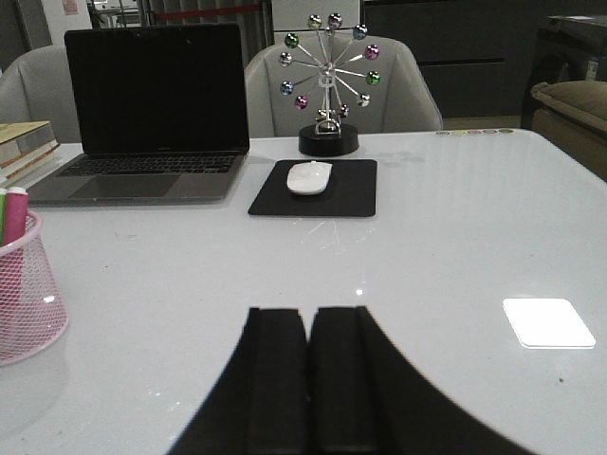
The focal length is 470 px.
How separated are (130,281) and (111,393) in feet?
0.494

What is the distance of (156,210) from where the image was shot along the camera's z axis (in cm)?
62.5

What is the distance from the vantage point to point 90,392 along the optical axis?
34.5 centimetres

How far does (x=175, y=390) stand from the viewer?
34.2cm

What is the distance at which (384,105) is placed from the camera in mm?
1013

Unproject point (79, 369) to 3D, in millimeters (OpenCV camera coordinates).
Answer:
(-173, 119, 368)

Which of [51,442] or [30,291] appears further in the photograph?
[30,291]

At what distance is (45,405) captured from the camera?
337 mm

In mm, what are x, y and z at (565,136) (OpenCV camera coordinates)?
(806, -245, 1433)

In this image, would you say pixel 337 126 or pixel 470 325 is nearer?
pixel 470 325

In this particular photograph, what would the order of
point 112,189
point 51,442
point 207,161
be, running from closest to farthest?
point 51,442 < point 112,189 < point 207,161

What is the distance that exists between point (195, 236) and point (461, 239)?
0.998ft

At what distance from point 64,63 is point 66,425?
109.7 centimetres

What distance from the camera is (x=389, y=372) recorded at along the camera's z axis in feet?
0.288

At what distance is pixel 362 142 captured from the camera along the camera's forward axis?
0.850 meters

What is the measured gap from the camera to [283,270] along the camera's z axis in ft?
1.570

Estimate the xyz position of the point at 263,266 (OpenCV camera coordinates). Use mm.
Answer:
(-39, 52, 486)

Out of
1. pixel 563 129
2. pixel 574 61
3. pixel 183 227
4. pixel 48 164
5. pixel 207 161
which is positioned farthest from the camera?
pixel 574 61

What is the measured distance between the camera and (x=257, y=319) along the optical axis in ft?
0.355

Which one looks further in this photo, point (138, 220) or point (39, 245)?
point (138, 220)

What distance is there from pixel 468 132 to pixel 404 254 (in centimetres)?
46.9

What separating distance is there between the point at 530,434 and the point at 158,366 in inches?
10.41

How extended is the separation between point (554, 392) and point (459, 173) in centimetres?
41.7
